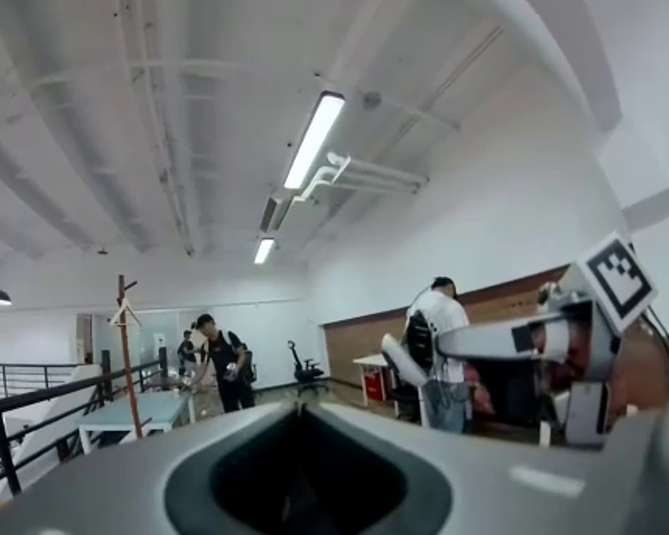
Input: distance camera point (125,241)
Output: 3.84m.
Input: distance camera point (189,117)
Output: 1.93m.
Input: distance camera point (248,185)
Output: 3.25m.
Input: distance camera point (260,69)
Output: 1.69m.
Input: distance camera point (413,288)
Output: 3.21m.
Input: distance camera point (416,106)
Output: 2.20m.
